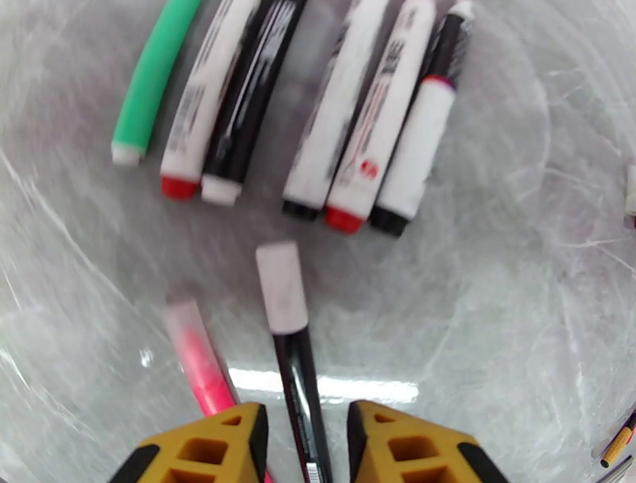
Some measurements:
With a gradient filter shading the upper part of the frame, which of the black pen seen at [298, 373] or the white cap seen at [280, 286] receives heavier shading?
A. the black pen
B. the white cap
B
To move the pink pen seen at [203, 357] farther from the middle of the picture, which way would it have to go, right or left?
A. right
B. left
B
